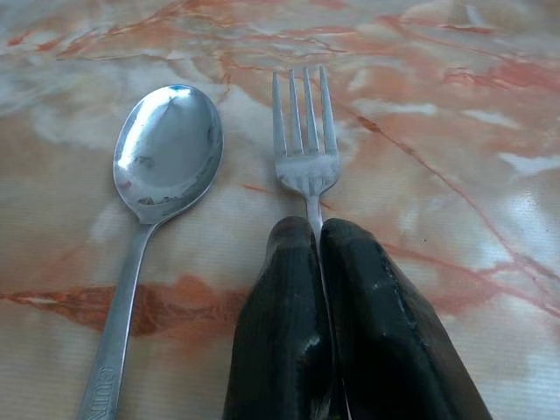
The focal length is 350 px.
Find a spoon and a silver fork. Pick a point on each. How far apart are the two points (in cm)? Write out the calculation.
Spoon: pixel (170, 144), depth: about 11.9 cm
Silver fork: pixel (308, 171), depth: about 12.8 cm
Gap in the image plane: about 4.8 cm
Depth gap = 12.8 - 11.9 = 0.9 cm
Distance = sqrt(gap in the image plane^2 + depth gap^2) = sqrt(4.8^2 + 0.9^2) = 4.9 cm
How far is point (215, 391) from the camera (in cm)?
8.4
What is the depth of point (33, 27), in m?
0.210
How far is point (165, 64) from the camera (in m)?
0.180
